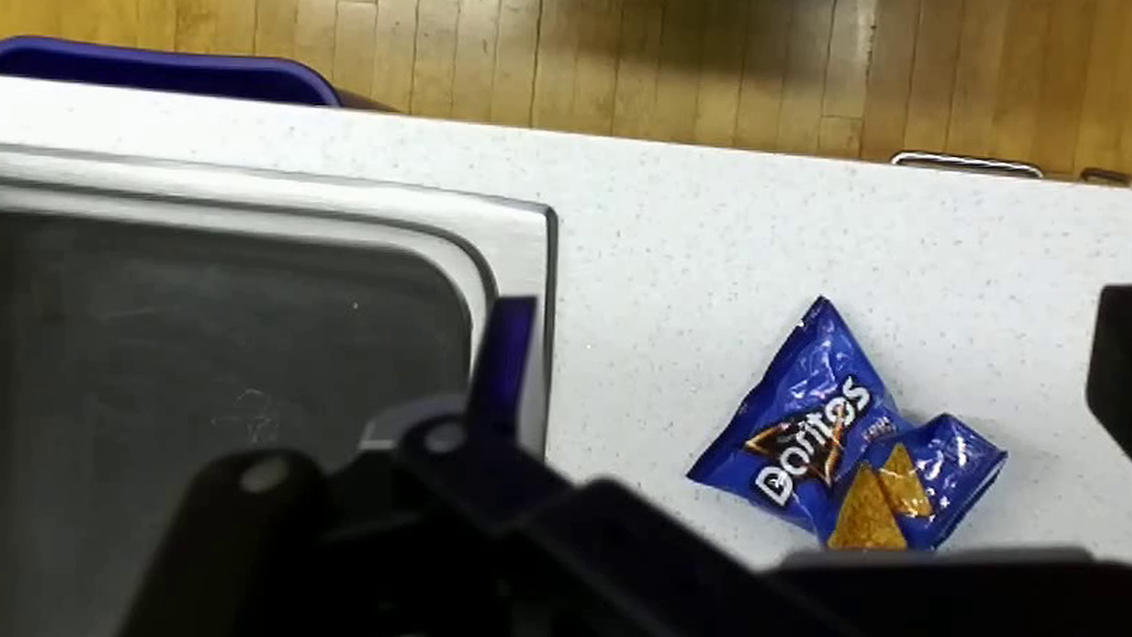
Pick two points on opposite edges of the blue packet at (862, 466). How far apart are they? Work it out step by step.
Real span ~ 12.6 cm
Edge pixels: (754, 386), (949, 531)
Apparent span = sqrt((949 - 754)**2 + (531 - 386)**2) = 243 px
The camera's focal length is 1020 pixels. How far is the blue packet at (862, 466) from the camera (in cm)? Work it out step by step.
Depth = focal length * real span / apparent span = 1020 * 12.6 / 243 = 52.9 cm
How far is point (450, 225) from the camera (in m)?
0.60
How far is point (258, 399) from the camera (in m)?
0.76
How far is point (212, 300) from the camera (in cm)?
75.4
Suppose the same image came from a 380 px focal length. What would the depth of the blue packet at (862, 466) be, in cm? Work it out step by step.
Depth = focal length * real span / apparent span = 380 * 12.6 / 243 = 19.7 cm
